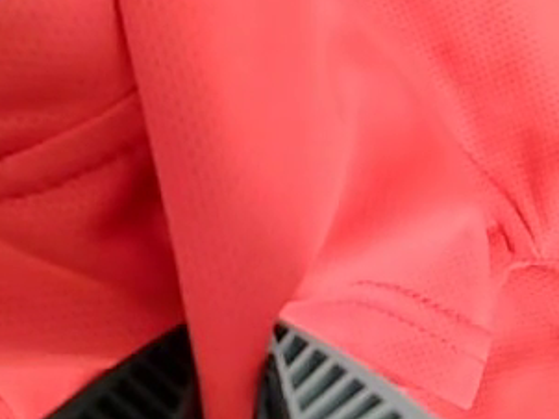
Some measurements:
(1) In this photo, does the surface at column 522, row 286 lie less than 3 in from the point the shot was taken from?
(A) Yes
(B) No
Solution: (B) No
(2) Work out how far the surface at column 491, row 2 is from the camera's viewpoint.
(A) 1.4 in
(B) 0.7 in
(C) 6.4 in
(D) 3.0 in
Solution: (C) 6.4 in
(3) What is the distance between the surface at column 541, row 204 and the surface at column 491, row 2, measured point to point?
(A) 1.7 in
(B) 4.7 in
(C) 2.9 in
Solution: (A) 1.7 in
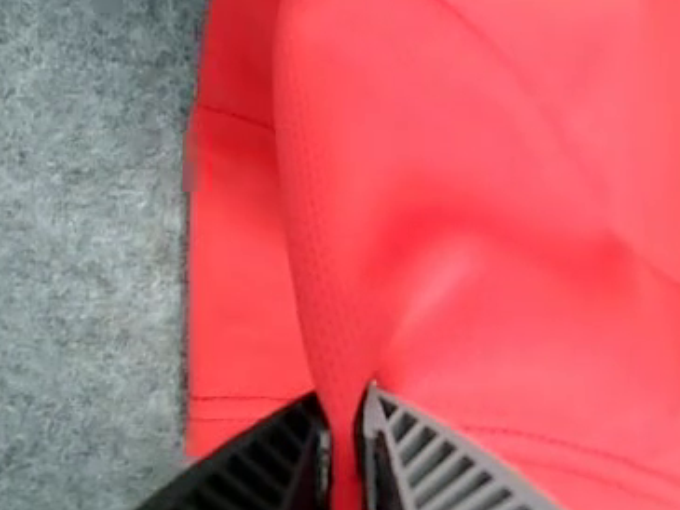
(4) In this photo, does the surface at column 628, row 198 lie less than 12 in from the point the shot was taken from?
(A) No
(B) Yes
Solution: (B) Yes
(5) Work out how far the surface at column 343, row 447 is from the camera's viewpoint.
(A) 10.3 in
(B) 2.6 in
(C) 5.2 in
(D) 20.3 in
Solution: (C) 5.2 in
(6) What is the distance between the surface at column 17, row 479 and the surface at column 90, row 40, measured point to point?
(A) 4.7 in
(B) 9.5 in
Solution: (A) 4.7 in
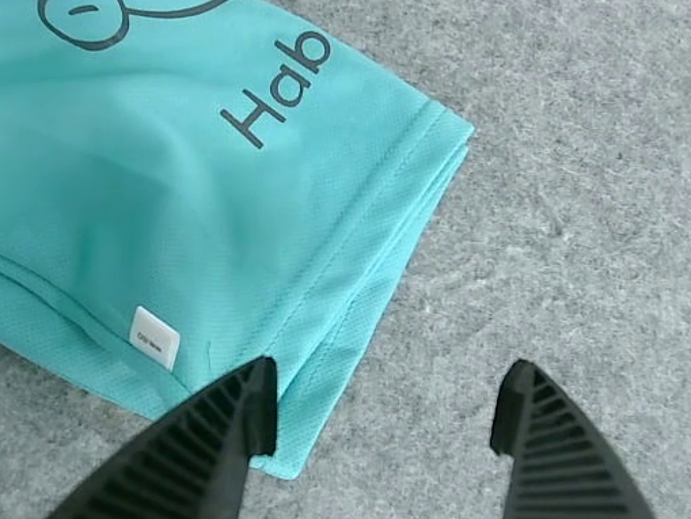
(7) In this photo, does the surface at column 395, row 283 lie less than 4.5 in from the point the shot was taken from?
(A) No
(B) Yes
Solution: (A) No
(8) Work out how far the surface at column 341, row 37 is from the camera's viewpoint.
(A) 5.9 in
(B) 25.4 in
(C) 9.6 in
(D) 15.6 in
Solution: (C) 9.6 in
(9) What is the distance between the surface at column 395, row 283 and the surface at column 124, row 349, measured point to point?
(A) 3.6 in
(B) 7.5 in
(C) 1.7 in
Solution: (A) 3.6 in
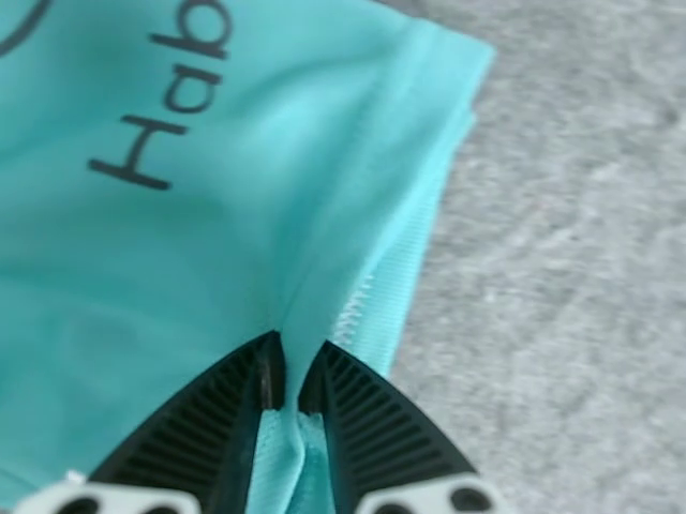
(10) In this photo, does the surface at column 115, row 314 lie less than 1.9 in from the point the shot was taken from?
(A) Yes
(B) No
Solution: (B) No
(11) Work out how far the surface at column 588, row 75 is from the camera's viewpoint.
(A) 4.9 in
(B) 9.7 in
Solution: (A) 4.9 in
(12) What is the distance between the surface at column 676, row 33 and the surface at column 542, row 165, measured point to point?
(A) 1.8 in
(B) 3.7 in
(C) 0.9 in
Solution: (A) 1.8 in
